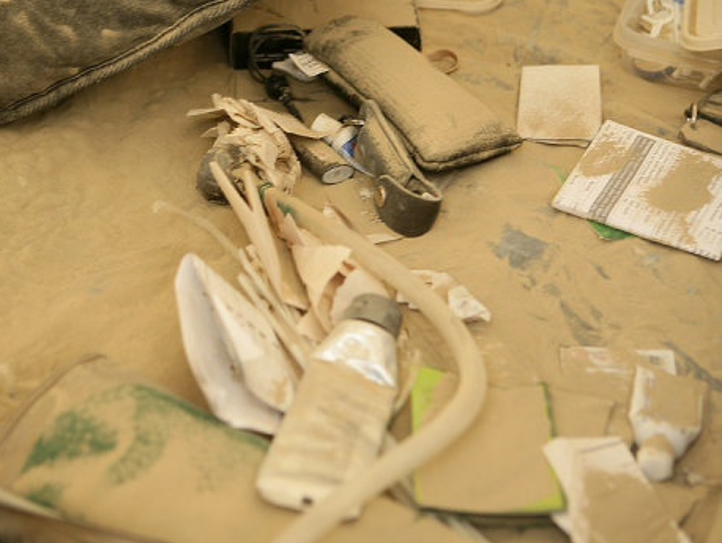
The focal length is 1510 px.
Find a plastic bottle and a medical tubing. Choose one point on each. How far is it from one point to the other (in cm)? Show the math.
Plastic bottle: at (336, 408), depth ≈ 87.7 cm
Medical tubing: at (372, 477), depth ≈ 80.5 cm
Difference across the image ≈ 2.8 cm
Depth difference = 87.7 - 80.5 = 7.2 cm
Straight-line distance = √(difference across the image² + depth difference²) = √(2.8² + 7.2²) = 7.7 cm
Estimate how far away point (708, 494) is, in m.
0.890
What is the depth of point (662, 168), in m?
1.112
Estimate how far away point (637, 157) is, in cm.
112.5
